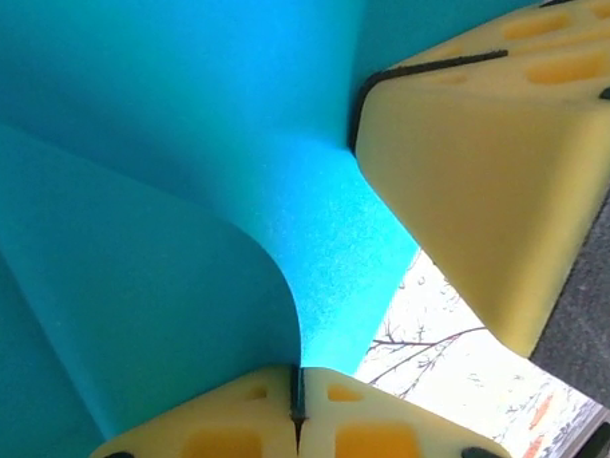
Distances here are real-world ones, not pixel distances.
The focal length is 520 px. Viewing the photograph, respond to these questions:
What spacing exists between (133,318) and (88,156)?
0.081 feet

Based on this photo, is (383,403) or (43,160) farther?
(383,403)

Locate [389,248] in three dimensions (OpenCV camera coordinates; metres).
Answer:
(0.017, 0.004, 0.106)

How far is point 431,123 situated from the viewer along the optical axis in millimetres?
70

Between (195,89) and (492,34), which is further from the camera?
(492,34)

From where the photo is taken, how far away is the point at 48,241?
0.060m

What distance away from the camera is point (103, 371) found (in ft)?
0.238

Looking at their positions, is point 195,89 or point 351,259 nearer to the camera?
point 195,89

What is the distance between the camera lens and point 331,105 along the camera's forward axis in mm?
80

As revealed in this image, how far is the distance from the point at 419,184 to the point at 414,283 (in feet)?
0.171

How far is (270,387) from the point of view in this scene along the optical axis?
3.22 inches

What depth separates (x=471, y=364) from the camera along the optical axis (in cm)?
17.0

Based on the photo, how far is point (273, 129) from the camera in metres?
0.074

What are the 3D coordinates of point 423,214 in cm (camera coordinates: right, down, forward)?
(1.7, -0.2, 7.6)

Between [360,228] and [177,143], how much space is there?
4.3 centimetres

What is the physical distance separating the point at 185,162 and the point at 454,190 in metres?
0.036

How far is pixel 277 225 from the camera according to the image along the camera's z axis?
8.3 centimetres

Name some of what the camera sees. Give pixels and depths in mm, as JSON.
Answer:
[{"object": "sheet", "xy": [149, 106], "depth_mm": 61}]
